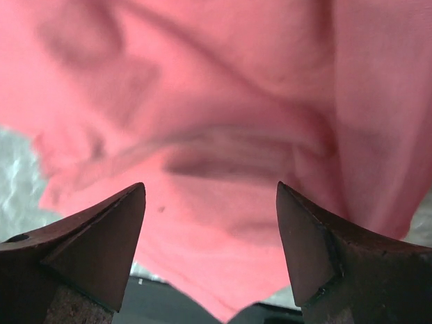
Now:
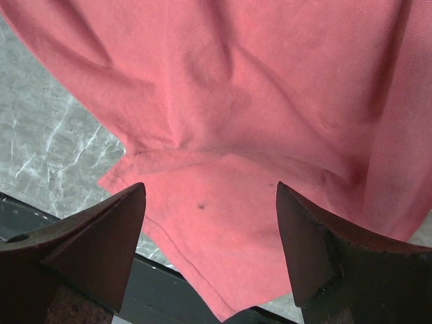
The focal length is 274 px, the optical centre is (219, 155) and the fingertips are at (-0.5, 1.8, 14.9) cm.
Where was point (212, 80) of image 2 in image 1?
[93, 55]
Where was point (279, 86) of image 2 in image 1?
[192, 40]
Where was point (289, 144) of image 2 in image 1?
[232, 116]
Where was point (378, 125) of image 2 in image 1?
[335, 66]
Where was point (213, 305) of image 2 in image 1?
[212, 307]
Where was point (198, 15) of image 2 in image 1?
out of view
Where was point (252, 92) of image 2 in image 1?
[157, 58]
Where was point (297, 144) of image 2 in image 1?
[243, 114]
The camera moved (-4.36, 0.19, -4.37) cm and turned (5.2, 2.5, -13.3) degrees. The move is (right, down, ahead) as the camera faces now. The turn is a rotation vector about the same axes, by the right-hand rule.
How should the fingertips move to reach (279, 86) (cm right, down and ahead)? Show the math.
Same point in image 1: (192, 40)
Lens distortion: small
Without the rotation = (192, 40) rotated by (-5.2, -2.5, 13.3) degrees = (205, 63)
Parallax in x = 205 - 279 = -74 px
Pixels from centre = 205 - 219 = -14 px
Depth = (focal length × move right - pixels from centre × move ahead) / parallax = (274 × (-4.36) - (-14) × (-4.37)) / (-74) = (-1194.64 - 61.18) / (-74) = -1255.82 / (-74) = 17.0 cm
Right of the camera = (x - centre x) × depth / focal length = (279 - 219) × 17.0 / 274 = 3.7 cm
Down from the camera = (y - centre y) × depth / focal length = (86 - 155) × 17.0 / 274 = -4.3 cm
Offset = (right, down, depth) - fingertips = (3.7, -4.3, 17.0) - (-0.5, 1.8, 14.9) = (4.2, -6.1, 2.1) cm
Is that point where the fingertips would close? no
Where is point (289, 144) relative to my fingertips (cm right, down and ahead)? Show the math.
Same point in image 1: (232, 116)
Lens distortion: small
Without the rotation = (232, 116) rotated by (-5.2, -2.5, 13.3) degrees = (226, 144)
Parallax in x = 226 - 289 = -63 px
Pixels from centre = 226 - 219 = 7 px
Depth = (focal length × move right - pixels from centre × move ahead) / parallax = (274 × (-4.36) - 7 × (-4.37)) / (-63) = (-1194.64 - (-30.59)) / (-63) = -1164.05 / (-63) = 18.5 cm
Right of the camera = (x - centre x) × depth / focal length = (289 - 219) × 18.5 / 274 = 4.7 cm
Down from the camera = (y - centre y) × depth / focal length = (144 - 155) × 18.5 / 274 = -0.7 cm
Offset = (right, down, depth) - fingertips = (4.7, -0.7, 18.5) - (-0.5, 1.8, 14.9) = (5.2, -2.5, 3.6) cm
Is that point where the fingertips would close? no
